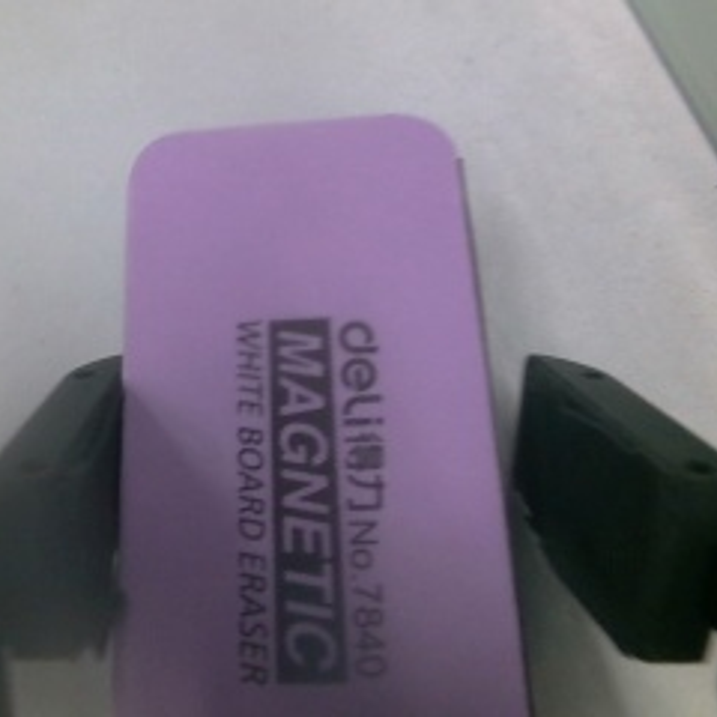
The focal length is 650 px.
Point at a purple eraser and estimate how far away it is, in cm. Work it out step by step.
Position in the image: (318, 578)
Opposite edges: (126, 416), (488, 416)
Size in pixels = 488 − 126 = 362 px
Physical size ≈ 4.2 cm
Depth = focal length × physical size / size in pixels = 650 × 4.2 / 362 = 7.5 cm
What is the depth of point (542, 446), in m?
0.085
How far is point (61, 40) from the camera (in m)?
0.146
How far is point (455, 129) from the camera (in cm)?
13.0
